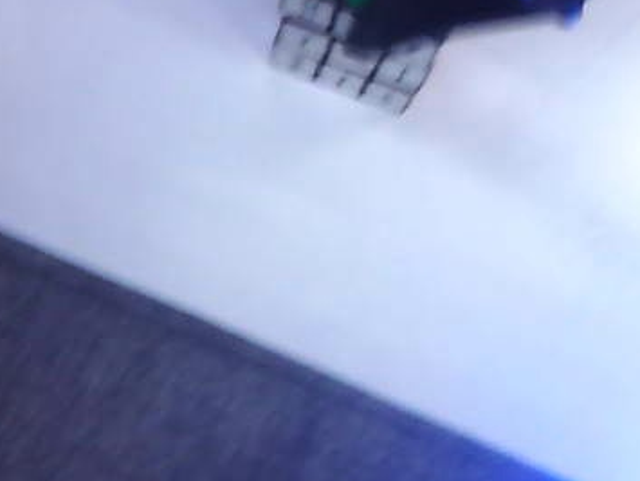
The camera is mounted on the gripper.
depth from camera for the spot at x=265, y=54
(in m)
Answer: 0.331 metres
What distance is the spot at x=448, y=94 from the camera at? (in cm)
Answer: 33.8 centimetres
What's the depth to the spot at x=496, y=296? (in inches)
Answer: 12.4 inches
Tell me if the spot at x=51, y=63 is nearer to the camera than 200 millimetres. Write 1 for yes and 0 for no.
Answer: 0
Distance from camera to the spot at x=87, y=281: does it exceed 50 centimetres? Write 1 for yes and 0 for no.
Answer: 0
